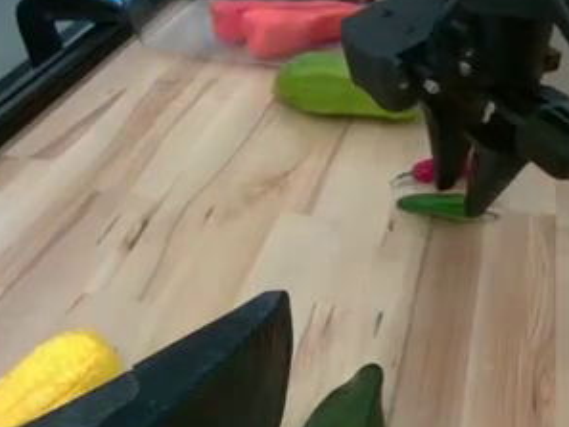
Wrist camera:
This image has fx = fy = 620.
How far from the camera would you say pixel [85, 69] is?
It's roughly 0.581 m from the lens.
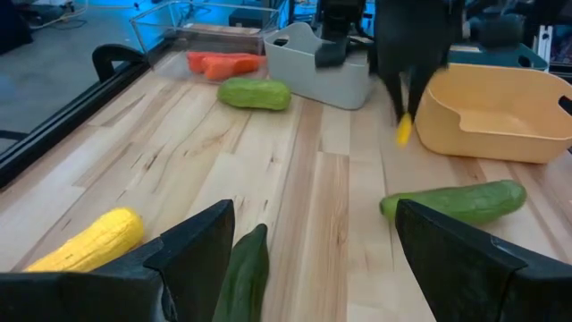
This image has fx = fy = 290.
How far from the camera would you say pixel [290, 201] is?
It's roughly 0.335 m from the lens.
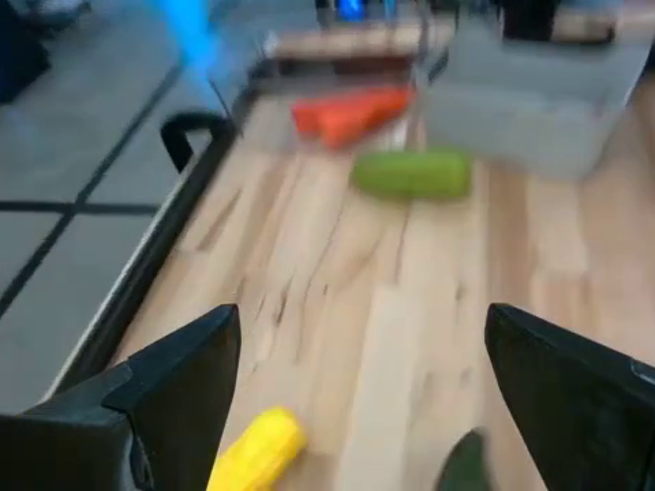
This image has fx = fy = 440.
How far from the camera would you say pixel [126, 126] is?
It's roughly 2.386 m from the lens.
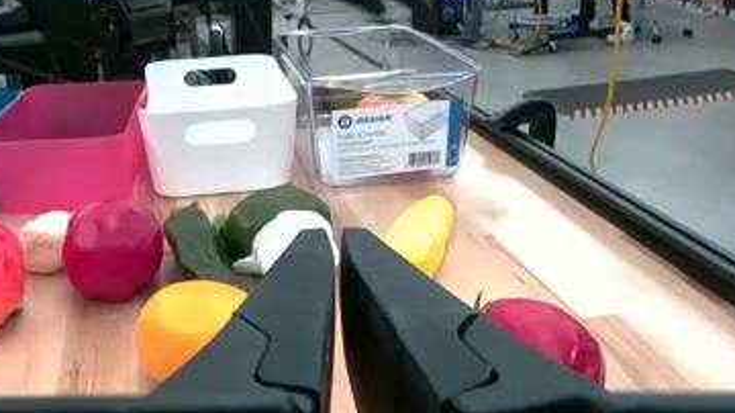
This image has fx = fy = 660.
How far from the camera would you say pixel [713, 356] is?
It's roughly 0.391 m from the lens.
